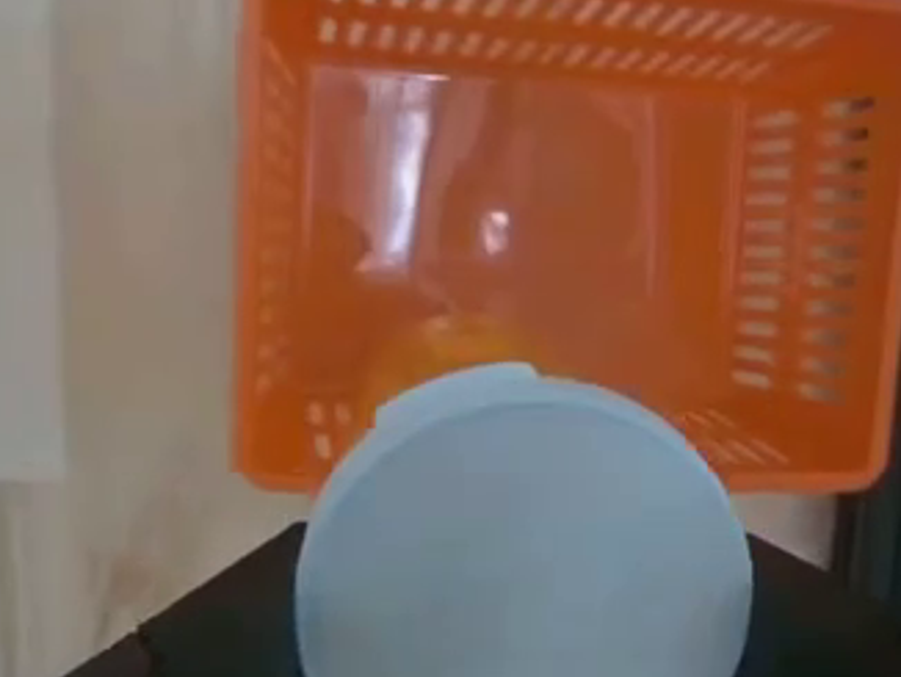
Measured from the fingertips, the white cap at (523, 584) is 1.0 centimeters away.
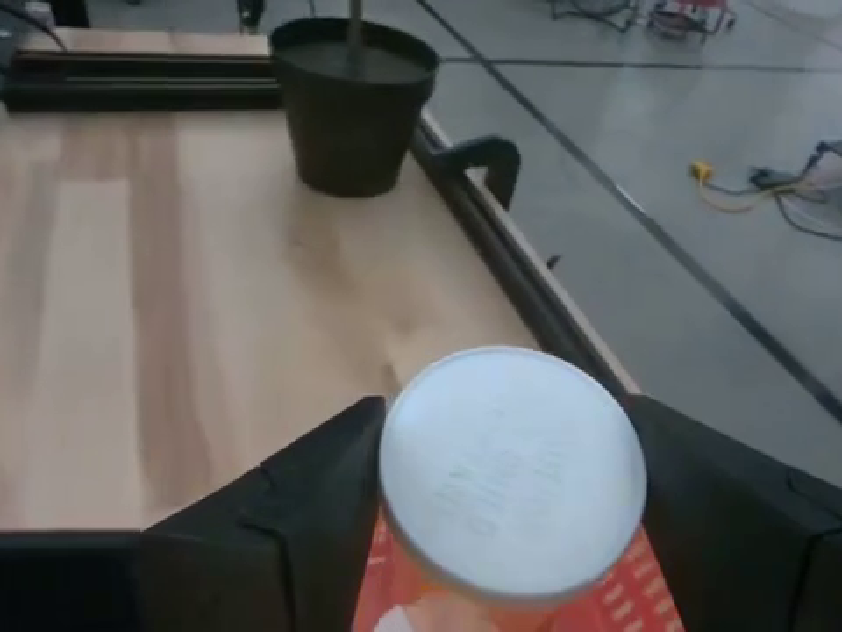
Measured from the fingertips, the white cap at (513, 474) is 1.2 centimeters away.
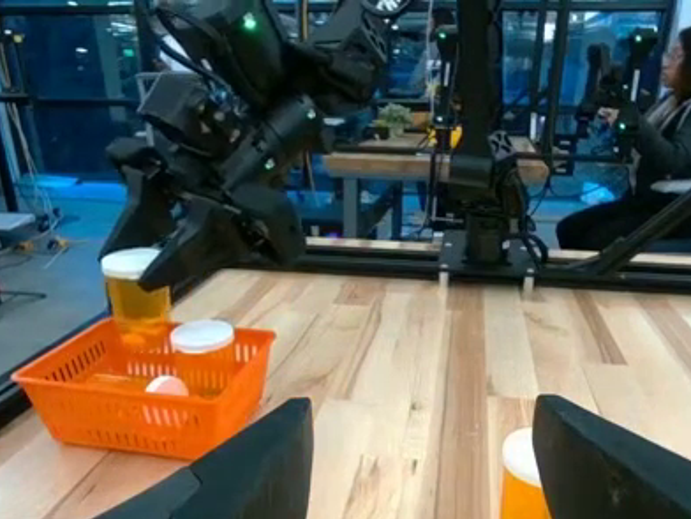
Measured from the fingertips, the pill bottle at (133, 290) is 35.9 centimeters away.
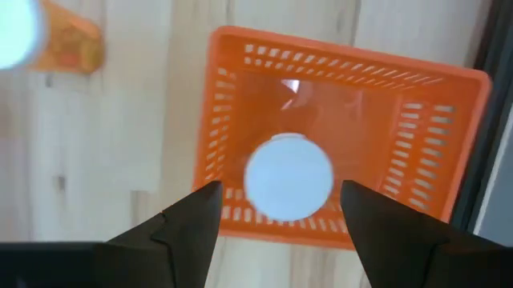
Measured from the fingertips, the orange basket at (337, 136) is 10.4 centimeters away.
